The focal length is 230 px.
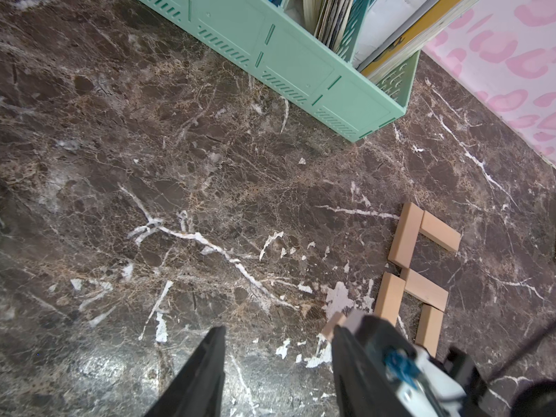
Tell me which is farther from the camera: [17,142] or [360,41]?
[360,41]

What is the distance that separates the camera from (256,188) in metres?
0.28

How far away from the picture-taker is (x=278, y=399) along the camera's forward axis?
0.869ft

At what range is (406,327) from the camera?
0.34m

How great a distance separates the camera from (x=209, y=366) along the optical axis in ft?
0.25

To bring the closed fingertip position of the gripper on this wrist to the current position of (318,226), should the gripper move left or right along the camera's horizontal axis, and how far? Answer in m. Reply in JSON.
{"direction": "right", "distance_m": 0.051}

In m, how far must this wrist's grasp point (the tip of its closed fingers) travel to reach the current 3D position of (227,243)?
0.17

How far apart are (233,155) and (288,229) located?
106mm

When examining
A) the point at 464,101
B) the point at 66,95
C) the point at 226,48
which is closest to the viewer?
the point at 66,95

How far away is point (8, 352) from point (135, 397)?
0.343ft

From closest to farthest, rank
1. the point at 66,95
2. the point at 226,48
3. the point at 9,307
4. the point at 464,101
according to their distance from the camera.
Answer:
the point at 9,307 < the point at 66,95 < the point at 226,48 < the point at 464,101

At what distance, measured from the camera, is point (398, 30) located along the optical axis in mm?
258

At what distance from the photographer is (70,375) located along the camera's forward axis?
0.20m

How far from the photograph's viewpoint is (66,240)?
0.21 meters

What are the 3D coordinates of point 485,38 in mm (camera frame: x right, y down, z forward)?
(349, -268, 389)

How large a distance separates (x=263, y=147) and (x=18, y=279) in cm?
25.0

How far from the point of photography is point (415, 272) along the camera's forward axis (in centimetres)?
34.1

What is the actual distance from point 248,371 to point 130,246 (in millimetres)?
175

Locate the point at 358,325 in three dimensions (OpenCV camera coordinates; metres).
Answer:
(0.054, 0.074, 0.157)

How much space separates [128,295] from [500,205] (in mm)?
633

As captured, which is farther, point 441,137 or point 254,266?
point 441,137

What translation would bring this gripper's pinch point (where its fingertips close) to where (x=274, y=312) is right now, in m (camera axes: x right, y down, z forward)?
(-0.005, 0.063, 0.177)

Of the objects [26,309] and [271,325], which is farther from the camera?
[271,325]

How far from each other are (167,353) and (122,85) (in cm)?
25.3

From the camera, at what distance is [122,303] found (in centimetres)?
22.0

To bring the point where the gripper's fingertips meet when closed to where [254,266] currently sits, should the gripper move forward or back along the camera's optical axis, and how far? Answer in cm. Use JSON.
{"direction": "forward", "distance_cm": 17.3}

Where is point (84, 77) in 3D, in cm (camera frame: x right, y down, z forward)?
(-18.6, -11.8, 22.6)
